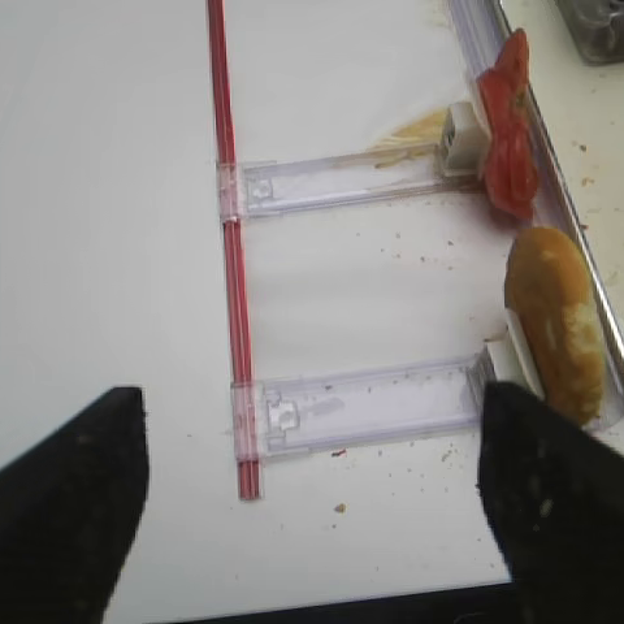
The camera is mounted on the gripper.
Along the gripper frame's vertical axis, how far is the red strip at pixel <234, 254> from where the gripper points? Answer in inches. 1.9 down
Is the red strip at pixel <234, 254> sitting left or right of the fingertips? left
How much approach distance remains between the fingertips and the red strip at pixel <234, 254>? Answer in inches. 9.6
